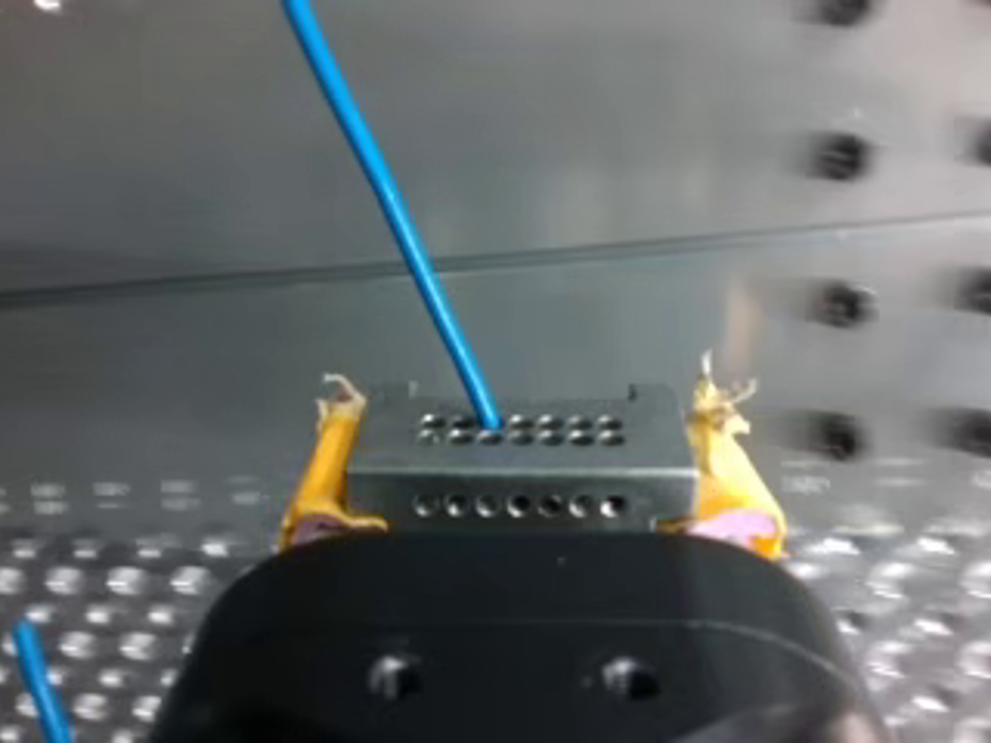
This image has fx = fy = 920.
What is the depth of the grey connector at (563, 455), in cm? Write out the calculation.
Physical span ≈ 4.1 cm
Edges: (354, 455), (689, 455)
Span in the image = 689 - 354 = 335 px
Distance = focal length · physical span / span in the image = 920 · 4.1 / 335 = 11.3 cm
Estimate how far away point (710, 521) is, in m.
0.11
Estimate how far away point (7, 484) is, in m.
0.26
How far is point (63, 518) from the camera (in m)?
0.26
